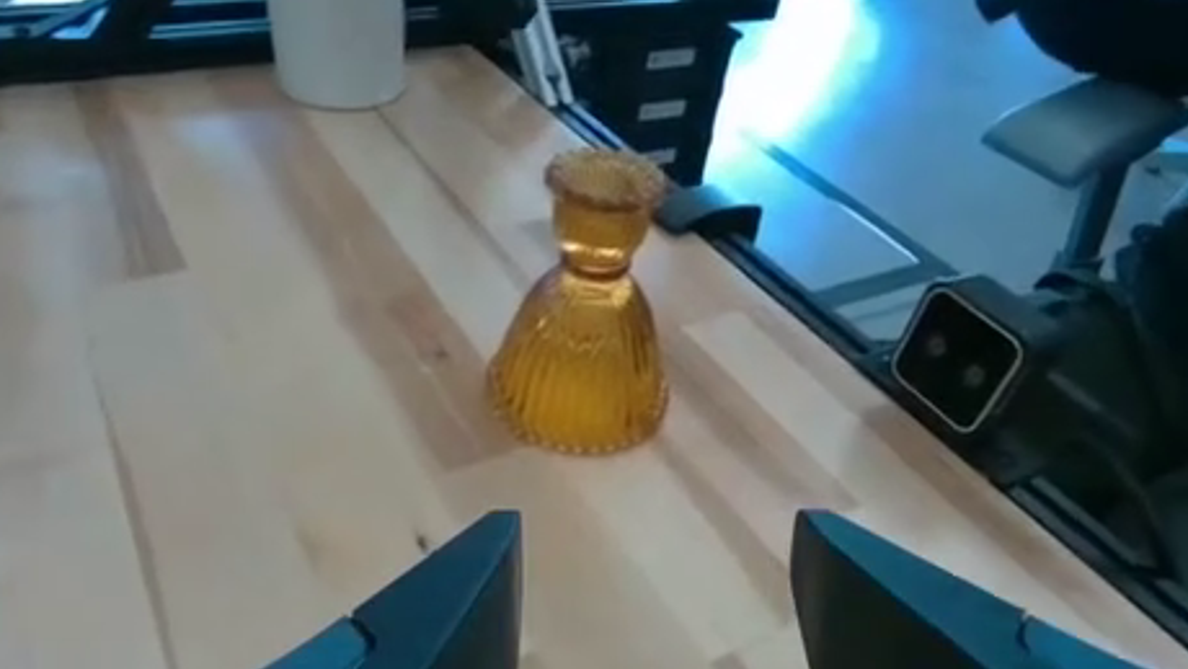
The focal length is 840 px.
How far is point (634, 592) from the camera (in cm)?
26.2
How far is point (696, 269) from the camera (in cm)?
40.7
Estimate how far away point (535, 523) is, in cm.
28.0
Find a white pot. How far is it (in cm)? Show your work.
Pixel: (337, 11)
Opposite edges: (272, 25), (404, 25)
Size in the image = 404 - 272 = 132 px
Physical size ~ 7.5 cm
Distance from the camera = focal length * physical size / size in the image = 840 * 7.5 / 132 = 47.7 cm
